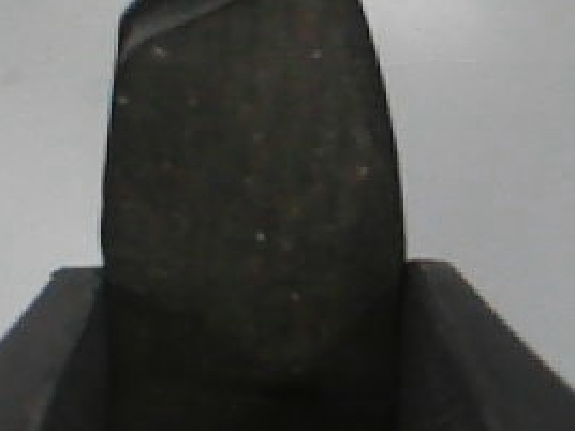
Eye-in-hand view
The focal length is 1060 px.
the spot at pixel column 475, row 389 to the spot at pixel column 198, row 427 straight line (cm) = 3.7
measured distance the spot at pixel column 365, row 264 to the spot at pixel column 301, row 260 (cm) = 0.7
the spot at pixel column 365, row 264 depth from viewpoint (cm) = 11.8
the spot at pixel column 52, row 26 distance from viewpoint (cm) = 212.2
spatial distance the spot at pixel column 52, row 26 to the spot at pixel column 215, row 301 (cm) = 209.6
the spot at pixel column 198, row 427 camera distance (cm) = 12.1
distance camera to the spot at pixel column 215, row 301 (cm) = 11.8
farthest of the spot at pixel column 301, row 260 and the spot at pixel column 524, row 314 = spot at pixel column 524, row 314
